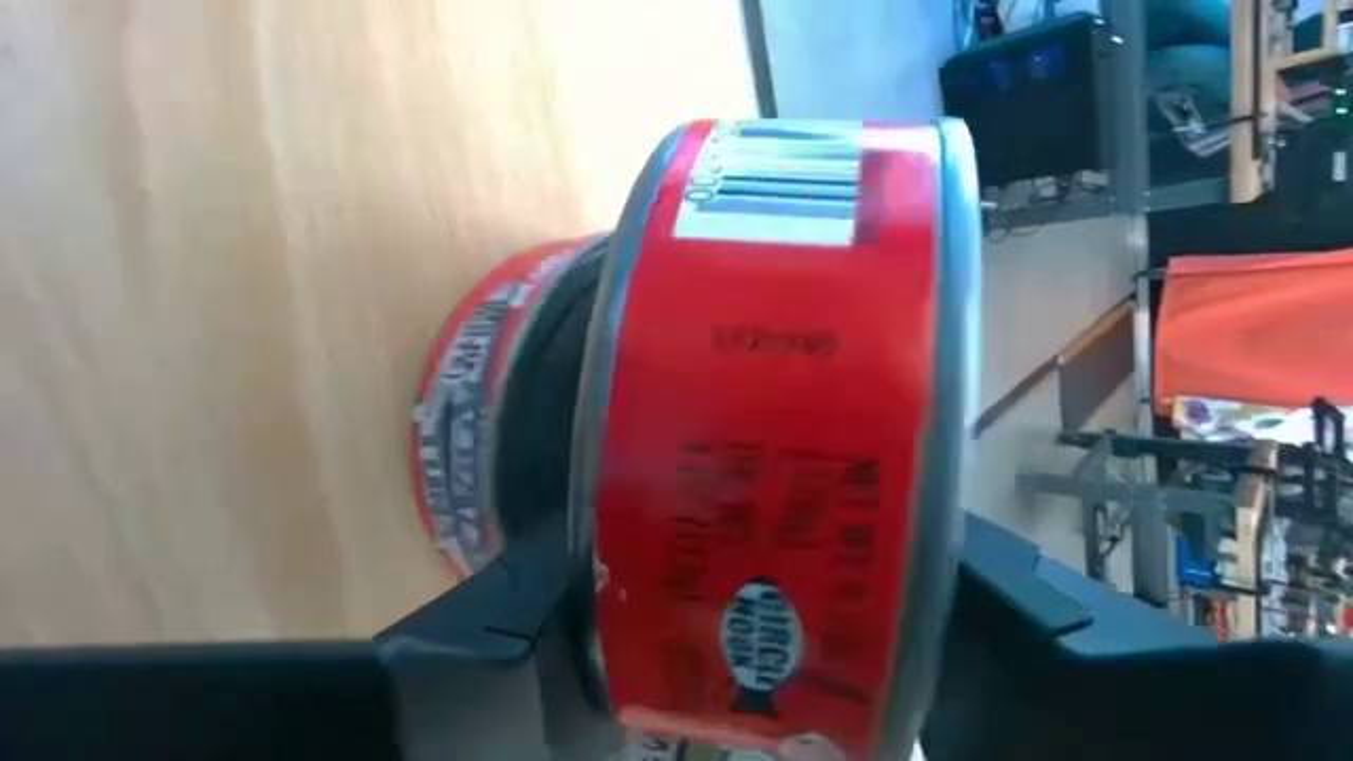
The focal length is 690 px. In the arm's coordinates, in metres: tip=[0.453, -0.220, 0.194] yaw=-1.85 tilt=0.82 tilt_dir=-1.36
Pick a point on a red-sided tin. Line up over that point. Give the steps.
Red-sided tin: at (776, 400)
Where the gripper would land: (537, 458)
Offset right in the picture: about -0.030 m (measured in the arm's xy plane; from this camera angle, the point appears right of the landing spot)
Offset up in the picture: about 0.016 m
Picture right, in the arm's axes = (cos(yaw), sin(yaw)) = (cos(-1.85), sin(-1.85)) = (-0.276, -0.961)
Picture up, in the arm's axes = (-sin(yaw), cos(yaw)) = (0.961, -0.276)
Move = offset right * picture right + offset up * picture up = -0.030 * (-0.276, -0.961) + 0.016 * (0.961, -0.276) = (0.024, 0.024) m
Target = tip + move = (0.453, -0.220) + (0.024, 0.024) = (0.477, -0.196) m
Length of the move = sqrt(0.024^2 + 0.024^2) = 0.034 m
Lined up before the move (within 0.02 m)? 0.034 >= 0.02, so no
